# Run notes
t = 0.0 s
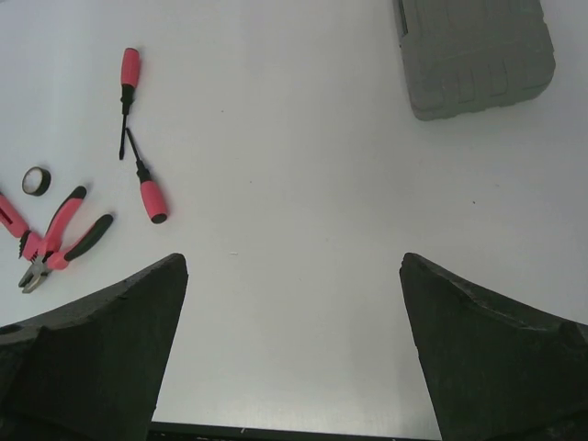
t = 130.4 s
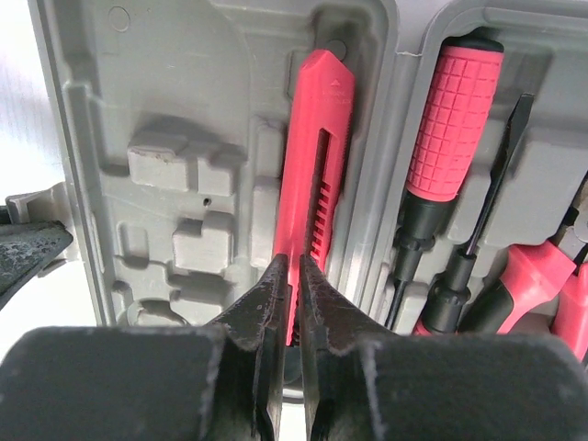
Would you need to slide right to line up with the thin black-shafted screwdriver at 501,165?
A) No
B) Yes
B) Yes
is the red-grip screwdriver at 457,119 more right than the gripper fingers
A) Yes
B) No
A) Yes
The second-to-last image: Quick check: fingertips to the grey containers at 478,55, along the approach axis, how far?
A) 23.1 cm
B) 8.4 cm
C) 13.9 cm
A) 23.1 cm
